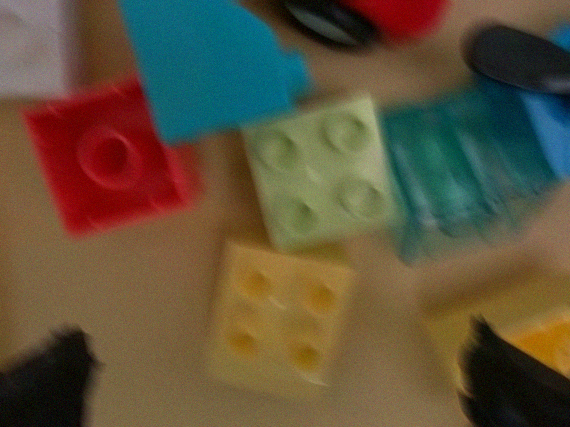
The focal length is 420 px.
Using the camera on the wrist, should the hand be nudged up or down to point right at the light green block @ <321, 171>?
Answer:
Move the hand up.
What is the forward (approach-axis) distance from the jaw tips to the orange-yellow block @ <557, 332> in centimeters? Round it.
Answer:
About 1 cm along the axis.
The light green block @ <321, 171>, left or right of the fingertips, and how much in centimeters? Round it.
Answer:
It comes to 1 cm right.
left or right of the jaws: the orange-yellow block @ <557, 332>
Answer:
Right, that's it.
